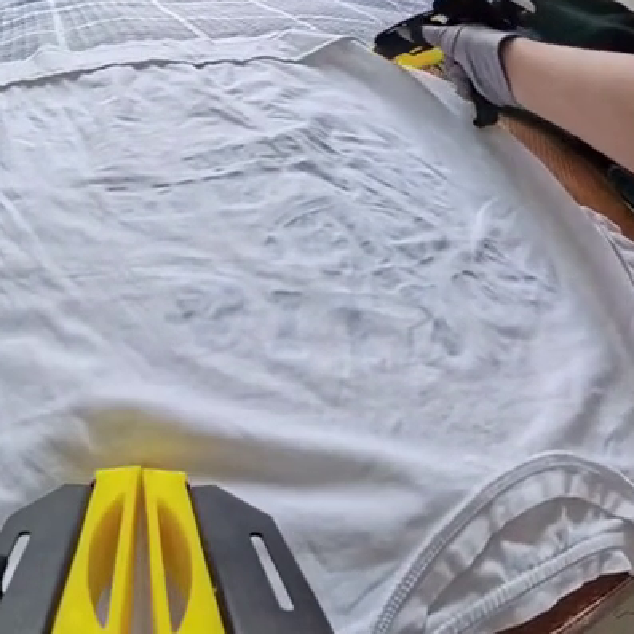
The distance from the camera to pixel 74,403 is 421 mm.
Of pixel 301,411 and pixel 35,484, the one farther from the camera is pixel 301,411.
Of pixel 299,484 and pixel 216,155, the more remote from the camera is pixel 216,155.
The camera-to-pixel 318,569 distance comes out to 378 mm.
